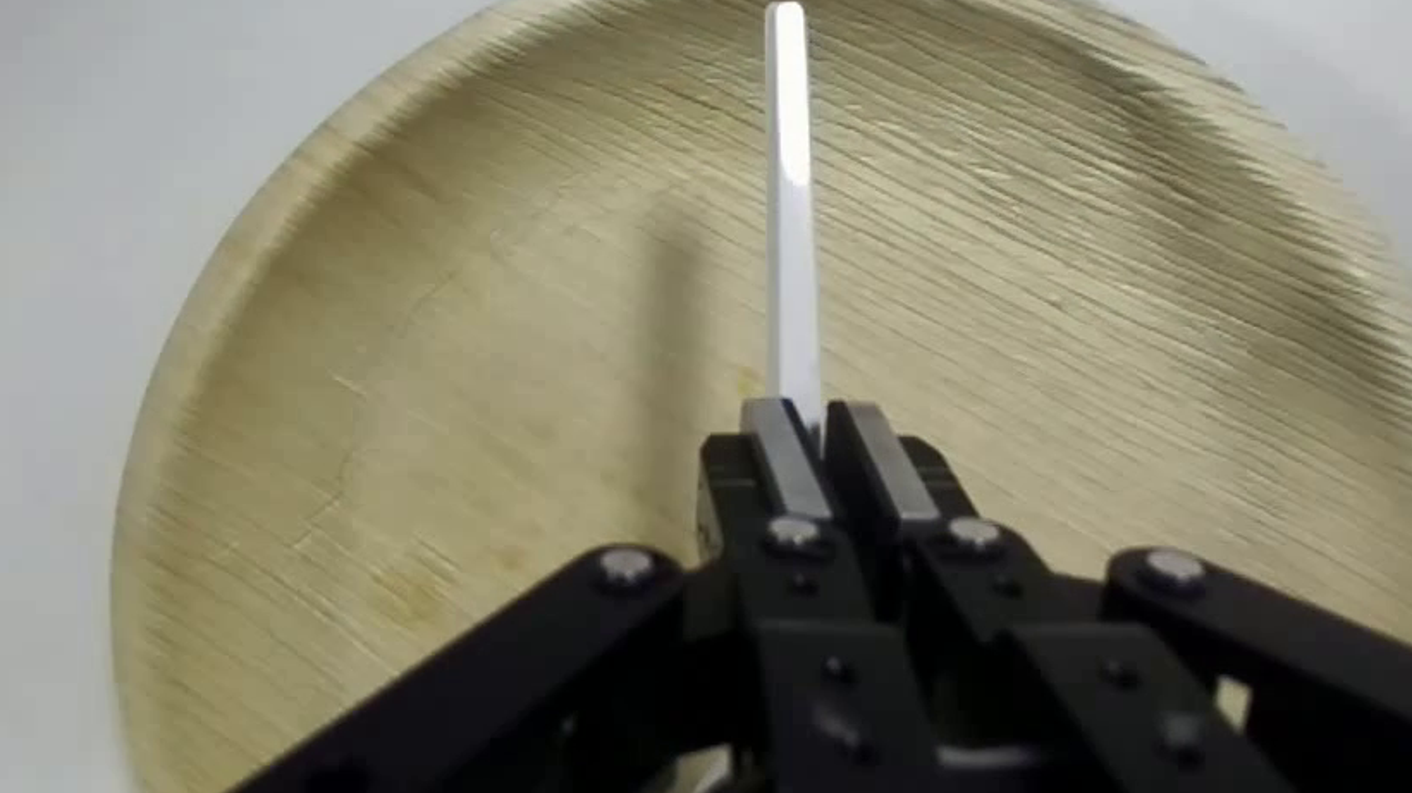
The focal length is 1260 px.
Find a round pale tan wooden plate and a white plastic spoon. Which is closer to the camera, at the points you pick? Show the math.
Round pale tan wooden plate: at (461, 324), depth ≈ 24.3 cm
White plastic spoon: at (790, 202), depth ≈ 18.8 cm
Comparison: 18.8 < 24.3
Closer to the camera: white plastic spoon
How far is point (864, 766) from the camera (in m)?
0.090
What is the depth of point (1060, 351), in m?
0.238
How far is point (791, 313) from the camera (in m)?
0.186
